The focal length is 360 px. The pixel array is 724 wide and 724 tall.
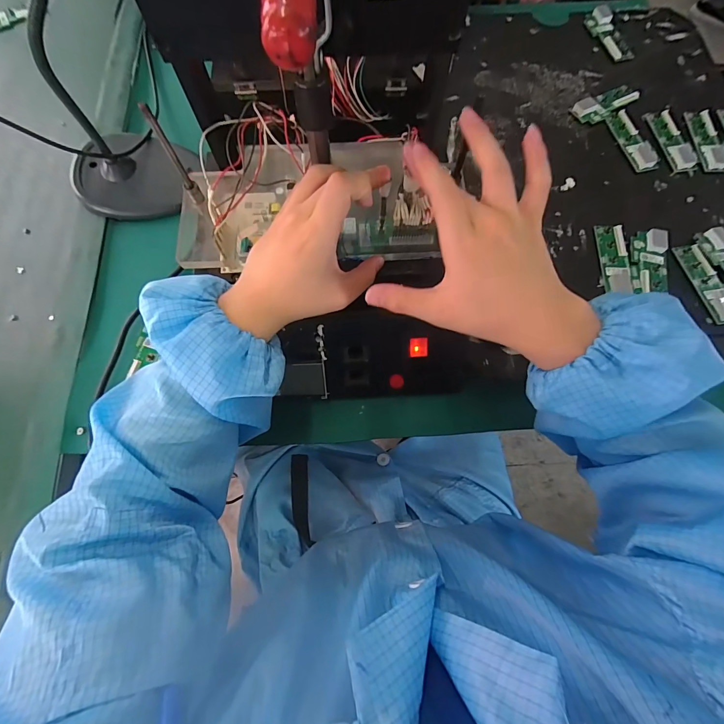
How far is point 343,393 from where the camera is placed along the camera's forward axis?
1.270ft

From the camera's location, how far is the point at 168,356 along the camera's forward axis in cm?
24.2

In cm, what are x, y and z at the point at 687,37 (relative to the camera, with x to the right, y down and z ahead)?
(48.7, -48.5, 53.2)

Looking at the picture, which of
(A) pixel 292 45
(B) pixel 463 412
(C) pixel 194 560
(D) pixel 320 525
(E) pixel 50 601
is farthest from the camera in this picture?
(D) pixel 320 525

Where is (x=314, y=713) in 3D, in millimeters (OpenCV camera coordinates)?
(-22, 164, 170)

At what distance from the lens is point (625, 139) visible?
476 mm

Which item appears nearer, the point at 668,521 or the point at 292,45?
the point at 292,45

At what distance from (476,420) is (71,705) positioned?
0.336 metres

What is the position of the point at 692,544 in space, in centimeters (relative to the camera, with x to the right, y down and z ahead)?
(19.9, 10.9, 21.8)

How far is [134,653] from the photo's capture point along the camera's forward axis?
0.638 ft

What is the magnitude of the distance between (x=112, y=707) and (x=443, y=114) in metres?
0.647

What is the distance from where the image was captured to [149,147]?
47.4 centimetres

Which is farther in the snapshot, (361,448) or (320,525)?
(361,448)

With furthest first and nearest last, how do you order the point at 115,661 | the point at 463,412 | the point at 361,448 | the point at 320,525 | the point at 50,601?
the point at 361,448, the point at 320,525, the point at 463,412, the point at 50,601, the point at 115,661

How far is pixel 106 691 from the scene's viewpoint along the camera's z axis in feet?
0.591

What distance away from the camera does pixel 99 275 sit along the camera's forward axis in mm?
427

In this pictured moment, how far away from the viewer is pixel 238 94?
42.8 cm

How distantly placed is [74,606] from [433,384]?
31.9 centimetres

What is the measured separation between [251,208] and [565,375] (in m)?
0.308

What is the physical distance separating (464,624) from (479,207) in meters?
0.249

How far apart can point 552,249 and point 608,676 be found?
0.398 metres

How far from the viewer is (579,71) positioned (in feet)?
1.705

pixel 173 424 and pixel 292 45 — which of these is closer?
pixel 292 45
